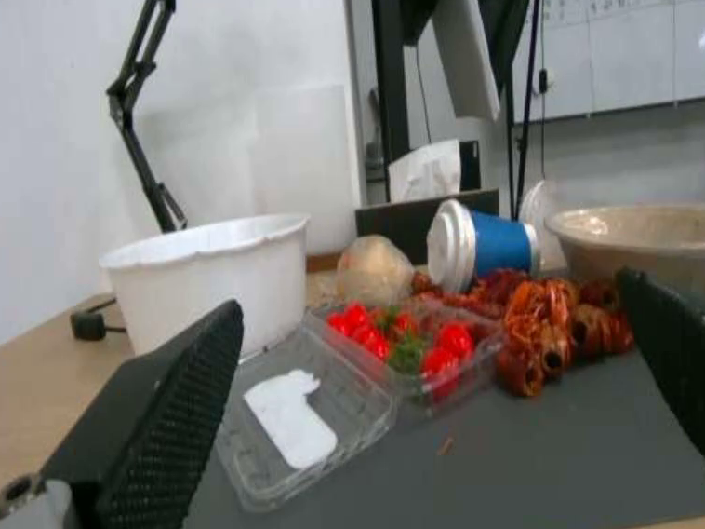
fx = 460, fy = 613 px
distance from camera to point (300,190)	0.757 metres
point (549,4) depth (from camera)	2.362 metres
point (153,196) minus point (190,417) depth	0.585 metres
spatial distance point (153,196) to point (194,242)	0.119 metres
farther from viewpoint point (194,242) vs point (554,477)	Point (194,242)
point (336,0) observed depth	0.748 metres
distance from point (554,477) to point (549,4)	2.595 metres
